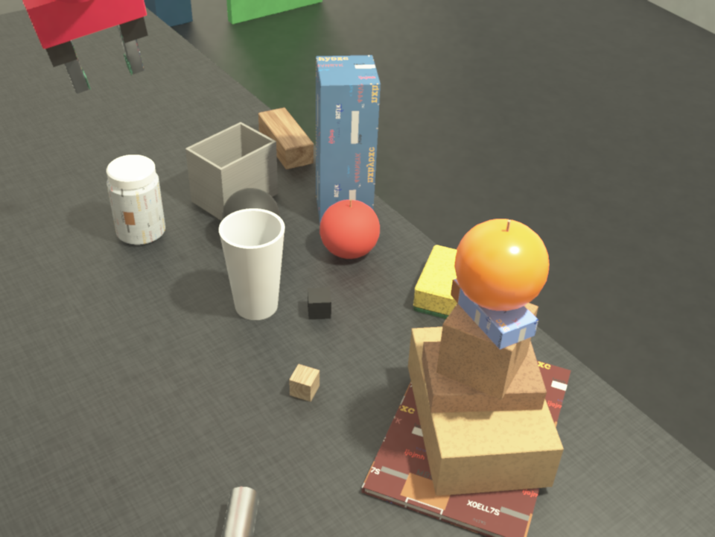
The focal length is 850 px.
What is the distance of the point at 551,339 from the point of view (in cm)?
94.5

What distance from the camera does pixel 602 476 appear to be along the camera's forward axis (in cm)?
80.6

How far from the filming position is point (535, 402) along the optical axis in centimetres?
77.3

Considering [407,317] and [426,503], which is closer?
[426,503]

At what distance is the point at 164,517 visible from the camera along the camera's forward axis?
2.481 feet

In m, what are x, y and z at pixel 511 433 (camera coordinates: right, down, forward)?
(0.138, 0.148, 0.758)

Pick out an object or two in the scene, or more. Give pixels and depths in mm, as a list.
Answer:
- jar (135, 199): 999 mm
- bin (234, 175): 1061 mm

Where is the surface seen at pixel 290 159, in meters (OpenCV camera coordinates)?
(-0.094, -0.152, 1.178)

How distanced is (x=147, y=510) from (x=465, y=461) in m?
0.288

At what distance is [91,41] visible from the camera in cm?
147.4

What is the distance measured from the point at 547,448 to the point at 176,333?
1.380ft

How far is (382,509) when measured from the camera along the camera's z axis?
770 millimetres

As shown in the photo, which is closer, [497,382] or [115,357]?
[497,382]

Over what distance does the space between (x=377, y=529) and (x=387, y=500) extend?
0.106 feet

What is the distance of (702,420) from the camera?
2.058m

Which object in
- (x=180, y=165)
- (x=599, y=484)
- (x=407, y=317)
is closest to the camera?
(x=599, y=484)

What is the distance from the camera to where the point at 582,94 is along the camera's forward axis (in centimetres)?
330.5

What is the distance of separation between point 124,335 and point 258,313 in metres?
0.148
